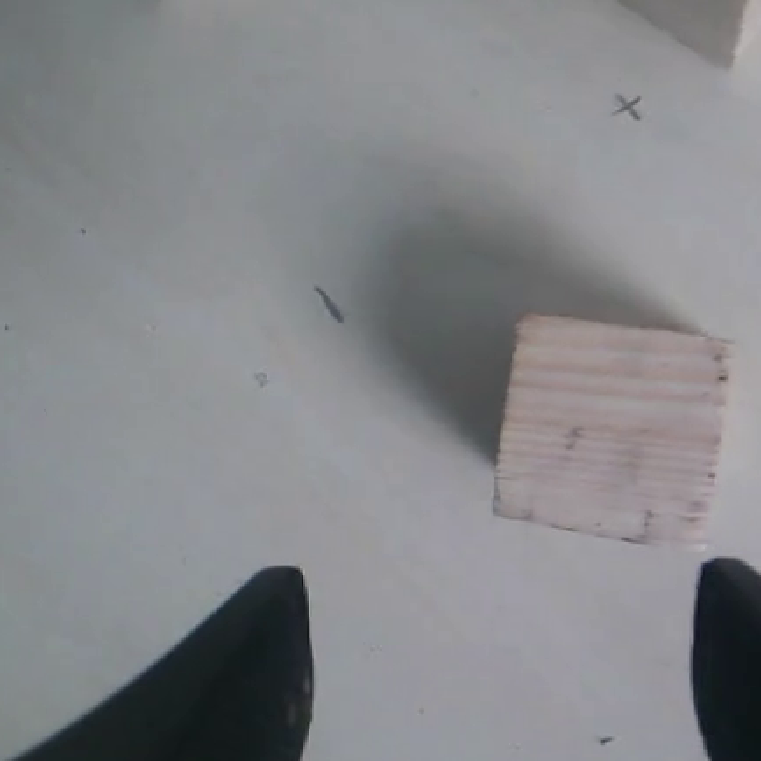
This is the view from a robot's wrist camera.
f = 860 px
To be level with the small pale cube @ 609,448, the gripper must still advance 3 in.
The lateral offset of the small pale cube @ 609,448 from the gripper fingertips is 1 in right.
